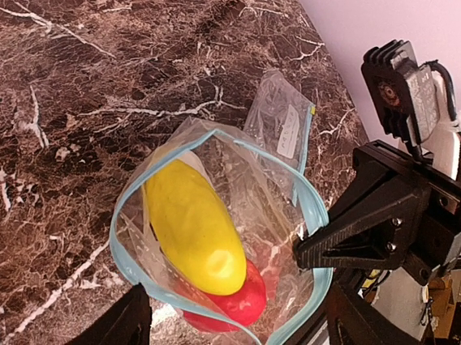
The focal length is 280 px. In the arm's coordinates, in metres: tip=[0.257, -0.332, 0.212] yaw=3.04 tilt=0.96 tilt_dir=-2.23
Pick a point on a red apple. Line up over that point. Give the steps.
Red apple: pixel (244, 306)
Going straight down, the gripper lands at: (116, 264)
Error right in the image ≈ 0.067 m
Error up in the image ≈ -0.025 m
Image right, in the arm's axes = (cos(yaw), sin(yaw)) = (cos(3.04), sin(3.04)) = (-0.995, 0.101)
Image up, in the arm's axes = (-sin(yaw), cos(yaw)) = (-0.101, -0.995)
Move = error right × image right + error up × image up = 0.067 × (-0.995, 0.101) + (-0.025) × (-0.101, -0.995) = (-0.064, 0.032) m
Target = tip + move = (0.257, -0.332) + (-0.064, 0.032) = (0.193, -0.300) m
Distance to move = √((-0.064)² + 0.032²) = 0.072 m
Already lined up (within 0.02 m)? 0.072 ≥ 0.02, so no
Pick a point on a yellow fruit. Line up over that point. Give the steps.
Yellow fruit: pixel (190, 219)
Going straight down, the gripper lands at: (116, 264)
Error right in the image ≈ 0.015 m
Error up in the image ≈ 0.037 m
Image right, in the arm's axes = (cos(yaw), sin(yaw)) = (cos(3.04), sin(3.04)) = (-0.995, 0.101)
Image up, in the arm's axes = (-sin(yaw), cos(yaw)) = (-0.101, -0.995)
Move = error right × image right + error up × image up = 0.015 × (-0.995, 0.101) + 0.037 × (-0.101, -0.995) = (-0.019, -0.035) m
Target = tip + move = (0.257, -0.332) + (-0.019, -0.035) = (0.238, -0.367) m
Distance to move = √((-0.019)² + (-0.035)²) = 0.040 m
Already lined up (within 0.02 m)? 0.040 ≥ 0.02, so no
